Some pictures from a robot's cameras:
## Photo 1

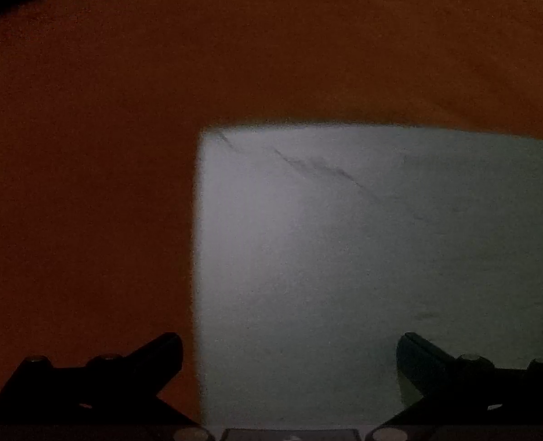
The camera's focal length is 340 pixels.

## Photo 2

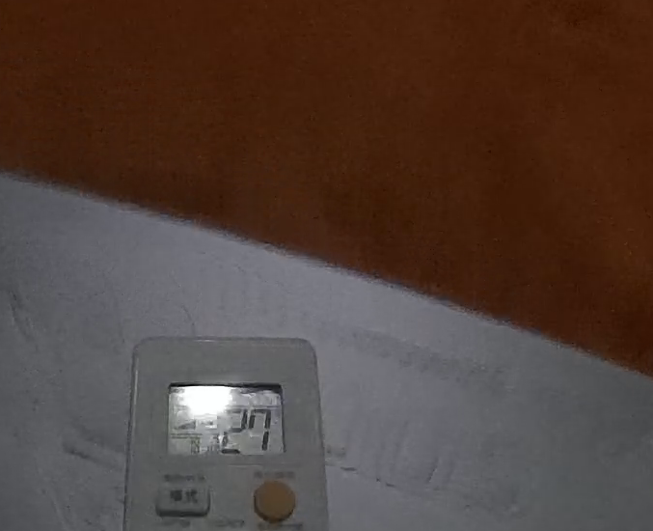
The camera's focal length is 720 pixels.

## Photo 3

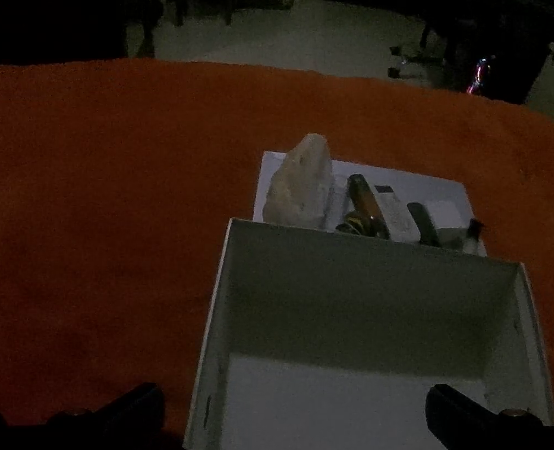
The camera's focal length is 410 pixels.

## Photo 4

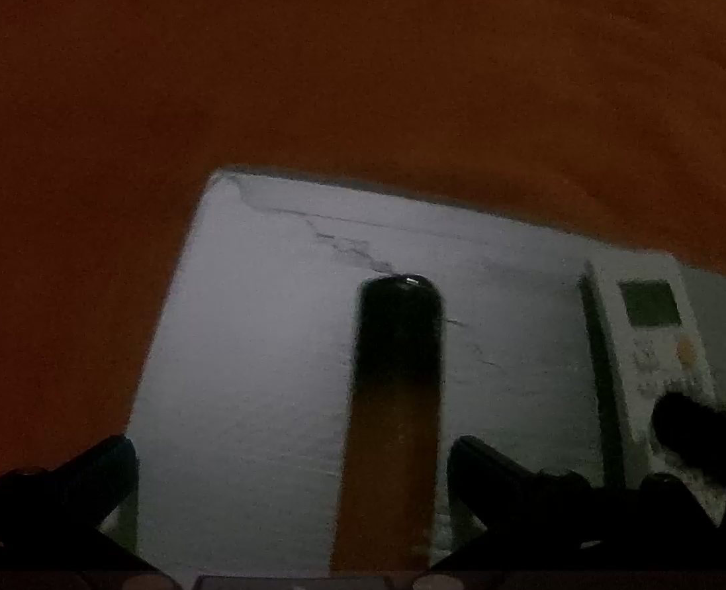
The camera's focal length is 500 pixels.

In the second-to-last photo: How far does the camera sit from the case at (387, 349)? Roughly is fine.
49 cm
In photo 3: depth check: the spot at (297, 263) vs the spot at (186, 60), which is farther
the spot at (186, 60)
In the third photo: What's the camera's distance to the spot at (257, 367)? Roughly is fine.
46 cm
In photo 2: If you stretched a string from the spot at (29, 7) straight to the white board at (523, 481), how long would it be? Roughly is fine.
38 cm
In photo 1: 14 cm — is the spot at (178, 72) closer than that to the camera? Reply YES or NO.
NO
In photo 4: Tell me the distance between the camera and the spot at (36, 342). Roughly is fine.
20 cm
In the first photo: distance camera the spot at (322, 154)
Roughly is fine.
17 cm
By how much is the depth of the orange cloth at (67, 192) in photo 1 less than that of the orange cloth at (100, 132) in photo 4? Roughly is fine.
5 cm
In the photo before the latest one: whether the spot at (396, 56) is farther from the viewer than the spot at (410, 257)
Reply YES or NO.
YES
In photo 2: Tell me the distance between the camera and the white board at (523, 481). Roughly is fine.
20 cm
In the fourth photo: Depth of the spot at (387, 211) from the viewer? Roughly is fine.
20 cm
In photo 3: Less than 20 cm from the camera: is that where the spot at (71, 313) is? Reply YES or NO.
NO
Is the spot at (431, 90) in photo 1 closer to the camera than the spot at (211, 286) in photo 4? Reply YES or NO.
NO
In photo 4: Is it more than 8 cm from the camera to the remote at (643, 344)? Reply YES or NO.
YES
